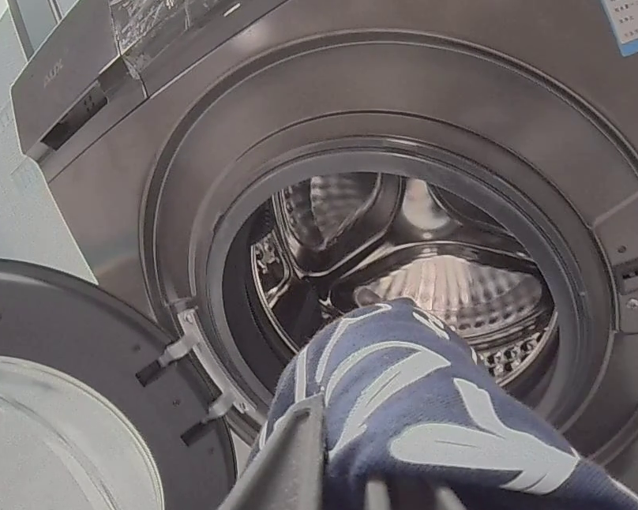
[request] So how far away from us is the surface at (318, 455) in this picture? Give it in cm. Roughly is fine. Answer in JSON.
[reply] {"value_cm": 7}
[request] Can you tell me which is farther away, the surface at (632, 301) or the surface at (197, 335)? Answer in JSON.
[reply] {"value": "surface at (197, 335)"}
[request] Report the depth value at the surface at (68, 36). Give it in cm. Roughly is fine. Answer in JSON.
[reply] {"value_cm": 31}
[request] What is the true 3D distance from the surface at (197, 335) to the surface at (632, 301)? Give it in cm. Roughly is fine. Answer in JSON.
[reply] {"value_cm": 38}
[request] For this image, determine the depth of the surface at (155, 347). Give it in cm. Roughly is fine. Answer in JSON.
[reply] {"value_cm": 38}
